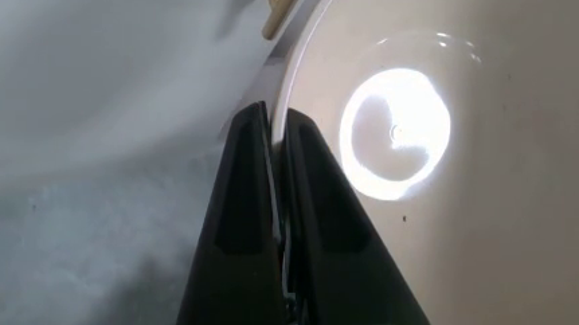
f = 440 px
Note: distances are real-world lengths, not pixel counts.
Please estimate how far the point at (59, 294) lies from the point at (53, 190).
0.181 m

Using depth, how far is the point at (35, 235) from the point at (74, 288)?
0.113 m

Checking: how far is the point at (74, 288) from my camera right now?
0.727 m

